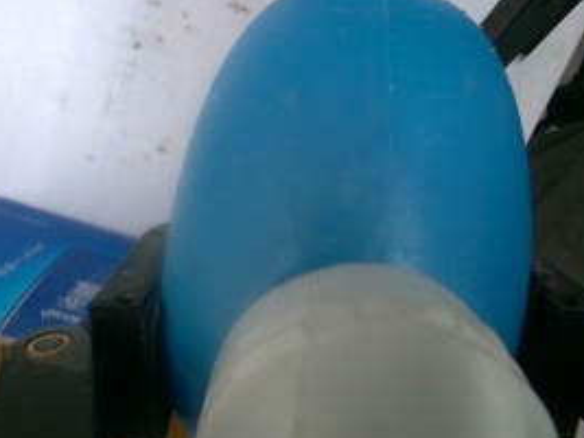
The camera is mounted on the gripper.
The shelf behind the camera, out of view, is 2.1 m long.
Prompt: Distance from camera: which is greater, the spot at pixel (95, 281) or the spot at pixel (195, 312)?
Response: The farther one is the spot at pixel (95, 281).

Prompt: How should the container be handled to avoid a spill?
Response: Keep it upright and make sure its lid is tightly closed.

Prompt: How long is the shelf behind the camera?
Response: 2.1 m

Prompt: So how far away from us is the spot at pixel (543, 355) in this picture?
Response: Close to 7.6 cm.

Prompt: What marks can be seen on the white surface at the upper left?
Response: Small brownish specks

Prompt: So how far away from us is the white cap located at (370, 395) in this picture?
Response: Close to 4.8 cm.

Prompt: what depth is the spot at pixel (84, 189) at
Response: Approximately 37.7 cm.

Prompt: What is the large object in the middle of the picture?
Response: A blue plastic bottle

